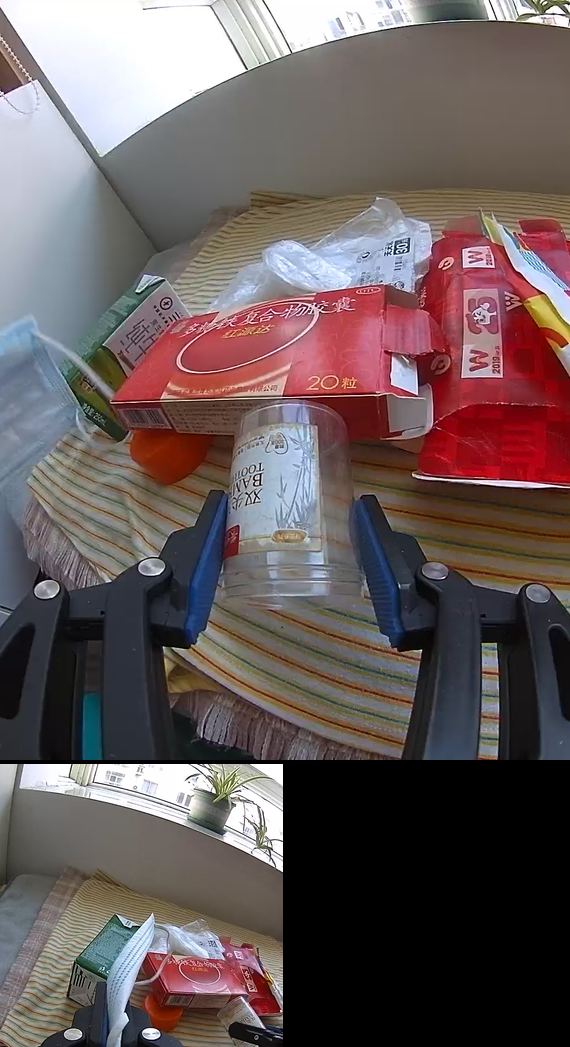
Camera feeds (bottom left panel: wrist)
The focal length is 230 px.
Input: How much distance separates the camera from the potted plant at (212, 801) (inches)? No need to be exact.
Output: 24 in
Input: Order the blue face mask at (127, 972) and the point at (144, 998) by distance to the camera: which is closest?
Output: The blue face mask at (127, 972)
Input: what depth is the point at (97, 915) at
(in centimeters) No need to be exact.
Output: 40 cm
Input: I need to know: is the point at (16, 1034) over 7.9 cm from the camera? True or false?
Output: True
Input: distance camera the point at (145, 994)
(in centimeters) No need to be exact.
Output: 28 cm
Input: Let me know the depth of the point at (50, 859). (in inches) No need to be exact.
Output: 19 in
